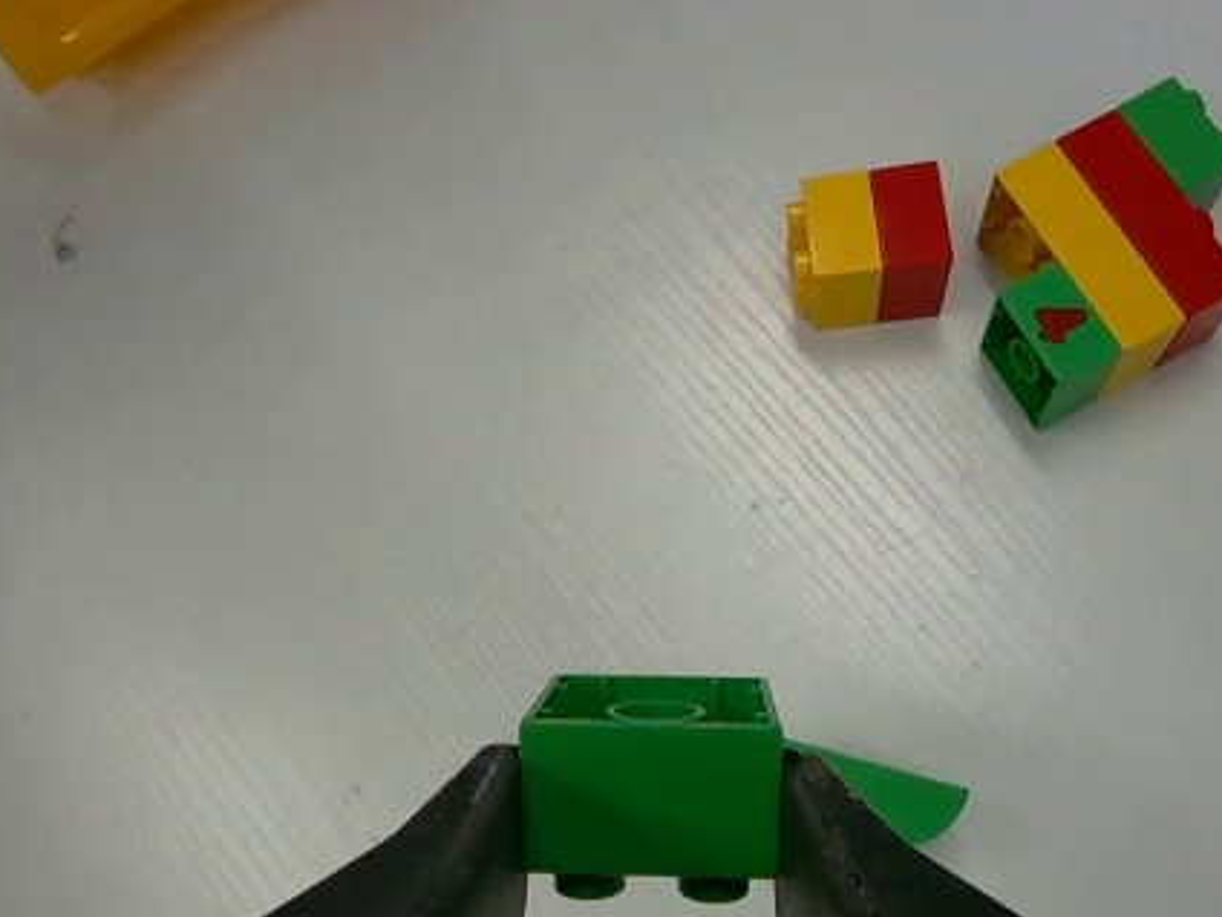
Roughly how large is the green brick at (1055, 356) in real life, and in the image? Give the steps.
True size: about 3.7 cm
Opposite edges: (1009, 290), (1087, 401)
Size in the image = sqrt((1087 - 1009)^2 + (401 - 290)^2) = 136 px
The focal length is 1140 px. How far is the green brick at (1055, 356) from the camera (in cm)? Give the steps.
Depth = focal length * true size / size in the image = 1140 * 3.7 / 136 = 31.0 cm
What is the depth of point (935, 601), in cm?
31.4
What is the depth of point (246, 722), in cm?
32.9
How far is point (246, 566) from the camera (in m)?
0.341
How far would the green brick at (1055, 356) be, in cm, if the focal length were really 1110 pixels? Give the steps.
Depth = focal length * true size / size in the image = 1110 * 3.7 / 136 = 30.2 cm
